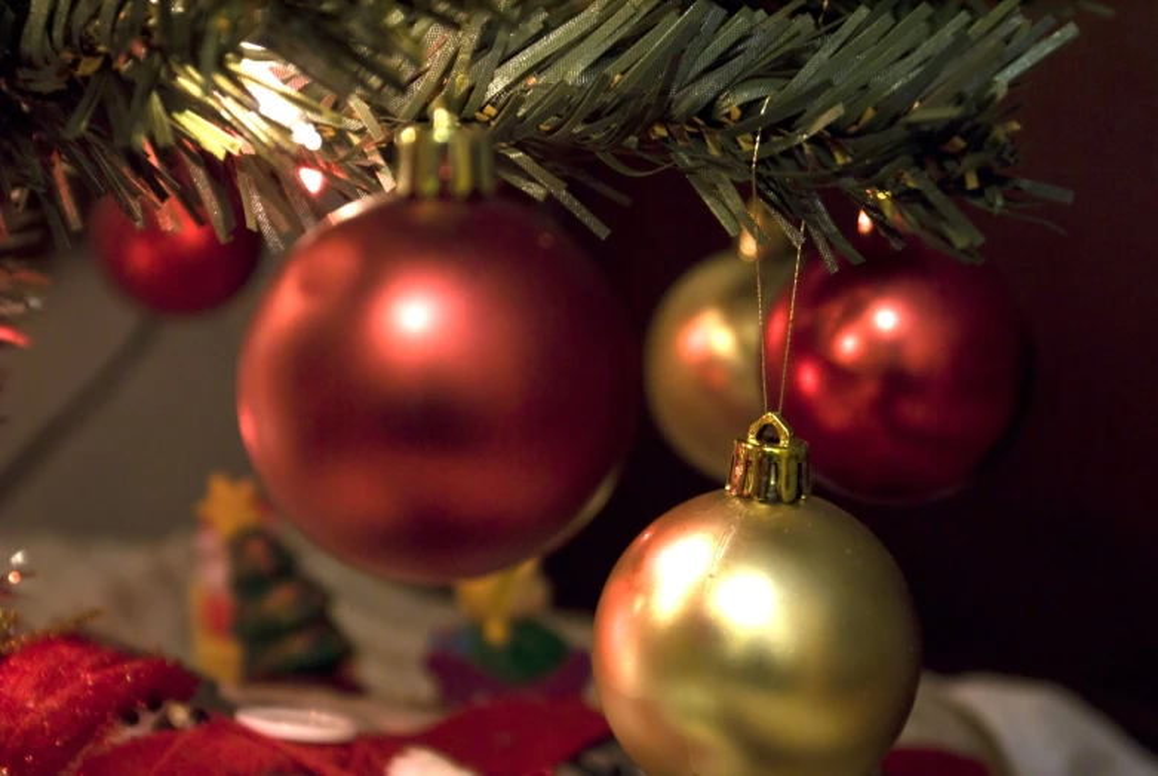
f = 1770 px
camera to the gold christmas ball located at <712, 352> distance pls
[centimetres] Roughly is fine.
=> 35 cm from the camera.
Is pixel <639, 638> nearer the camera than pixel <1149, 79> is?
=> yes
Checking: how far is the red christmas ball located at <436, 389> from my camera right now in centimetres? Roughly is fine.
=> Around 25 cm.
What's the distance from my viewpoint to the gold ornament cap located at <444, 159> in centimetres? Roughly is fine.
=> Roughly 26 cm from the viewpoint.
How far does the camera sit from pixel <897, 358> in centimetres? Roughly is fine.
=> I'd estimate 30 cm.
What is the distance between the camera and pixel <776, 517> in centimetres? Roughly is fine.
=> The depth is 27 cm.
